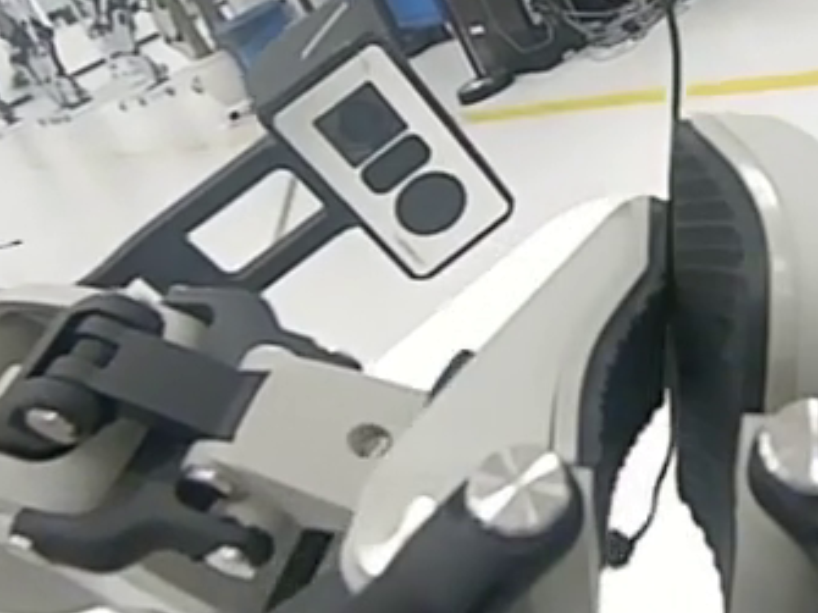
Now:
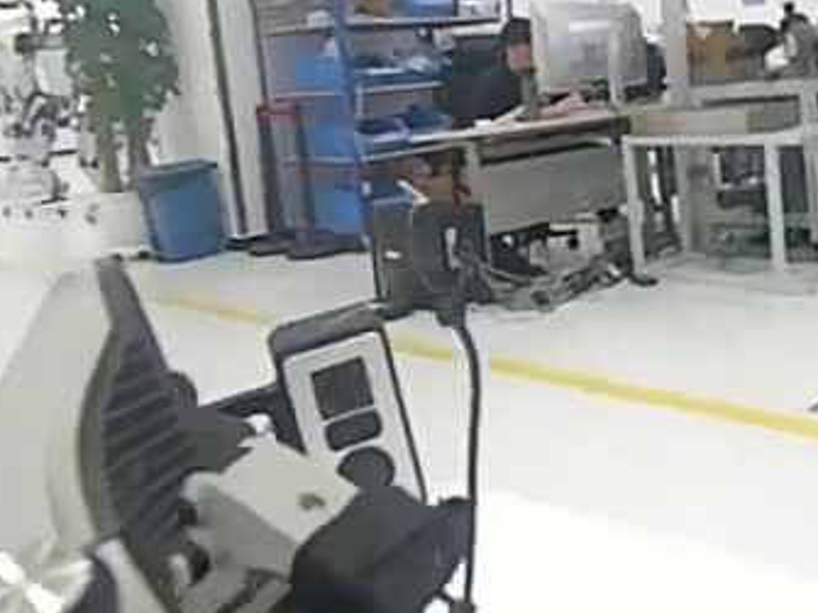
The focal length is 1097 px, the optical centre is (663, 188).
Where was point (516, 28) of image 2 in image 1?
out of view
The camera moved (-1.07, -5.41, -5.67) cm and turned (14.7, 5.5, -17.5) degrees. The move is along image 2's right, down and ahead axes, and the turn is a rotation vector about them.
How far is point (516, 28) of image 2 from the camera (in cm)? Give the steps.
In image 1: out of view, so can't triangulate
Estimated depth: about 482.2 cm
